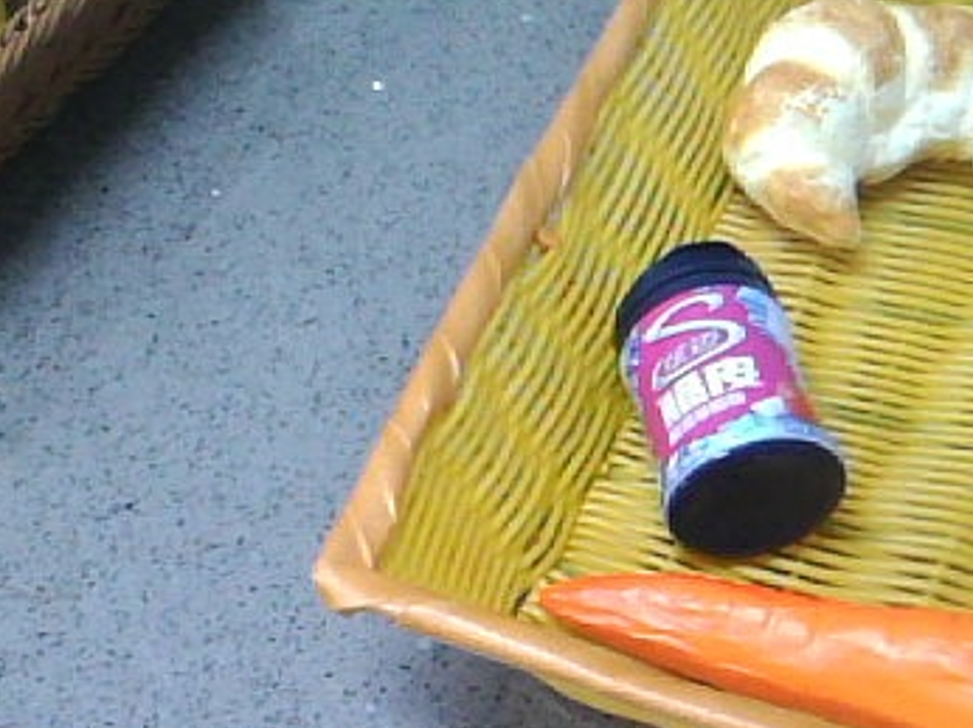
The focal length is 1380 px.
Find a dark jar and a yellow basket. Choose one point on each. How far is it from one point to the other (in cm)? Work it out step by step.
Dark jar: at (726, 394), depth ≈ 35.8 cm
Yellow basket: at (445, 453), depth ≈ 35.2 cm
Gap across the image ≈ 7.5 cm
Depth gap = 35.8 − 35.2 = 0.6 cm
Distance = √(gap across the image² + depth gap²) = √(7.5² + 0.6²) = 7.5 cm
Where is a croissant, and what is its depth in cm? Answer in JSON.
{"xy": [873, 85], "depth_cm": 43.8}
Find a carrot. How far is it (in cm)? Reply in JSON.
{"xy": [853, 670], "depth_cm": 32.5}
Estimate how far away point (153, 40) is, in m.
0.57
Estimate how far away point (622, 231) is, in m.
0.43
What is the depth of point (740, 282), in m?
0.38
